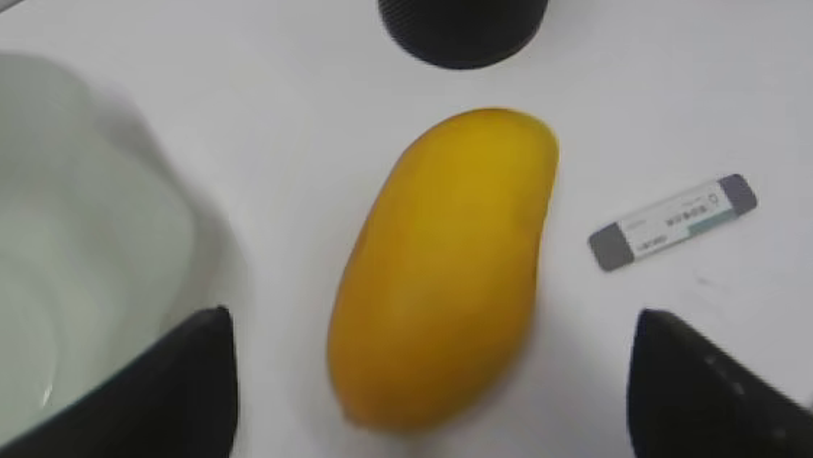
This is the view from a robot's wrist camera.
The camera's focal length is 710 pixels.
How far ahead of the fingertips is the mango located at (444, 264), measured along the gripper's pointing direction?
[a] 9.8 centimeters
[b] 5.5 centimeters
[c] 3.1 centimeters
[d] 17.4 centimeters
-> [a]
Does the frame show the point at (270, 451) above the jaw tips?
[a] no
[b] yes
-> [a]
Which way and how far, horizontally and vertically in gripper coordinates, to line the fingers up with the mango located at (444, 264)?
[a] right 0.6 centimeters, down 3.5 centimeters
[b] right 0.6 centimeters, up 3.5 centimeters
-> [a]
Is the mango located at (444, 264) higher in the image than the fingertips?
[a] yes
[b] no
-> [a]
